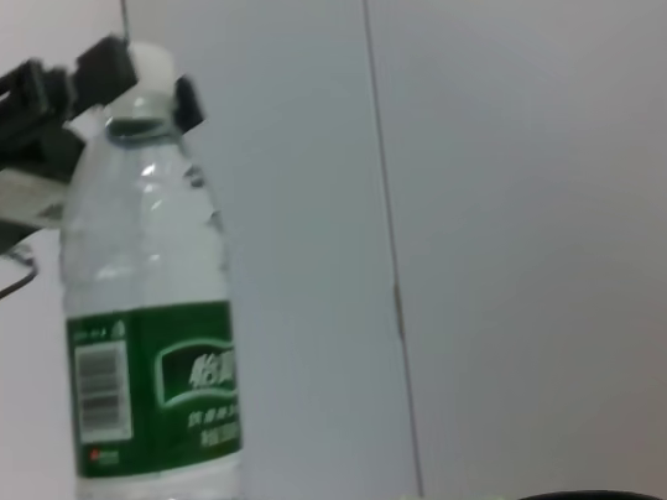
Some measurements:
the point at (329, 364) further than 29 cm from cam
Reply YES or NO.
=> YES
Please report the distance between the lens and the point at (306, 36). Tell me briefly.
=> Estimated at 69.8 cm.
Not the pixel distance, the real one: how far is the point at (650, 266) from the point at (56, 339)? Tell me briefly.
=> 63.0 cm
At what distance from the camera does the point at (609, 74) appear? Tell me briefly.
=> Roughly 49.0 cm from the viewpoint.
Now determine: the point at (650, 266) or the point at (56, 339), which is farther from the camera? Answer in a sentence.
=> The point at (56, 339) is further.
